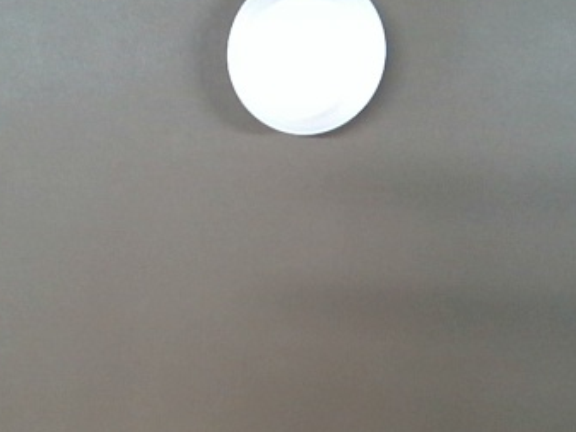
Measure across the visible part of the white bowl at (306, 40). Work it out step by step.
True size ≈ 12.4 cm
Edges: (228, 52), (385, 52)
Apparent size = 385 - 228 = 157 px
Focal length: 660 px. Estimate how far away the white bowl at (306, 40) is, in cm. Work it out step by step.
Distance = focal length * true size / apparent size = 660 * 12.4 / 157 = 52.1 cm
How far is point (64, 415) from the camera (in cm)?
63.5
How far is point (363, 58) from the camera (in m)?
0.527
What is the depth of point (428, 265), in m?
0.584
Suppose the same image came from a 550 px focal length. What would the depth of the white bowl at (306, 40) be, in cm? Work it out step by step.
Distance = focal length * true size / apparent size = 550 * 12.4 / 157 = 43.4 cm
